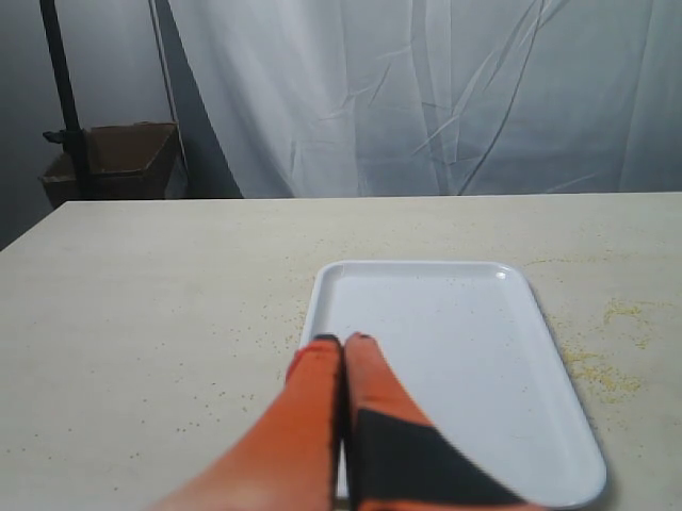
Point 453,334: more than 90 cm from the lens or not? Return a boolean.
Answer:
False
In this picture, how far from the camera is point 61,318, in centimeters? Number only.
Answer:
50.5
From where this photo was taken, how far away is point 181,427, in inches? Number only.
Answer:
14.9
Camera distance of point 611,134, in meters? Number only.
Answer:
0.794
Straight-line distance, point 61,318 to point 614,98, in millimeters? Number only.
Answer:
767
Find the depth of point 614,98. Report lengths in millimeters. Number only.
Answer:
770
